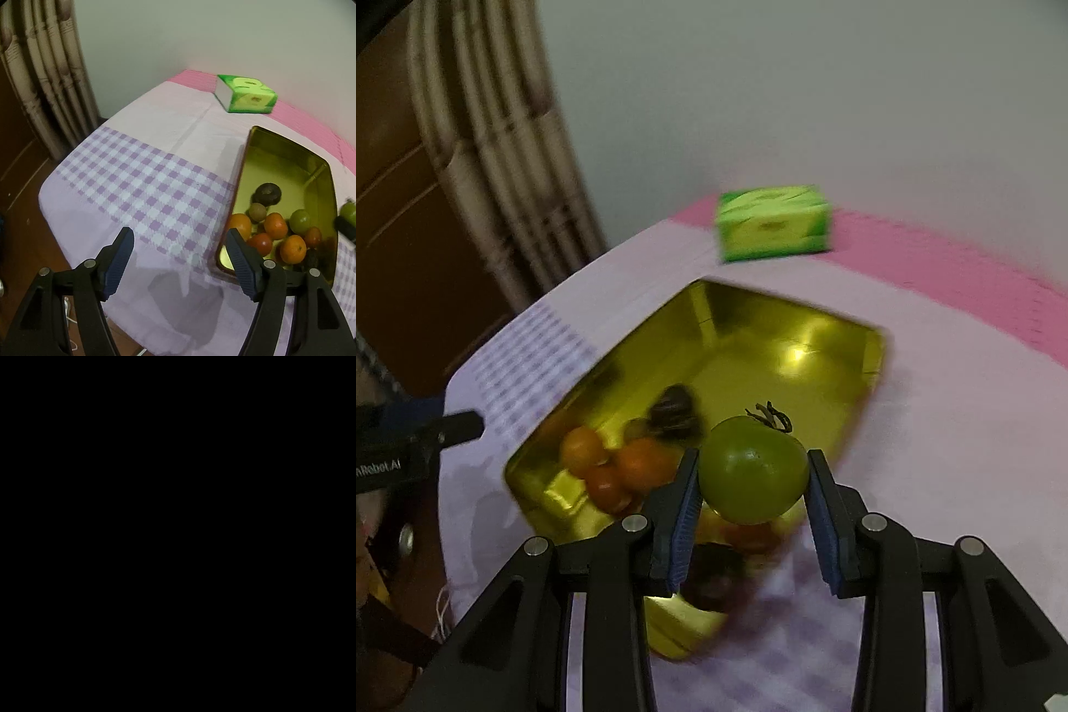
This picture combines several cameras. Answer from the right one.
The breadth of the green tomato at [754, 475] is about 0.036 m.
